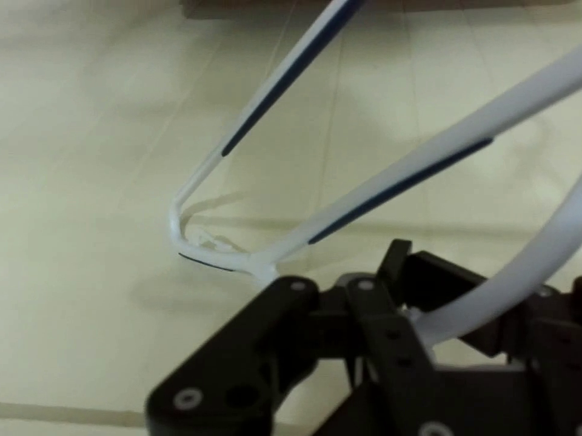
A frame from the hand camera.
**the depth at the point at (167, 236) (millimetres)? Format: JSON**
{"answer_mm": 346}

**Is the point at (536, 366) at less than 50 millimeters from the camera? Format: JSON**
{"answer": false}

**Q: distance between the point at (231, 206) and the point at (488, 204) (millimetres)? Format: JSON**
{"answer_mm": 199}

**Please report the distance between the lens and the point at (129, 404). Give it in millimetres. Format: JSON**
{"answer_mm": 248}

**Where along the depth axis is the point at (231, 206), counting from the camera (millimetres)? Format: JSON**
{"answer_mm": 362}

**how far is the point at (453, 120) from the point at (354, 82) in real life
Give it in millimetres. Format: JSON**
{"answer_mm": 132}

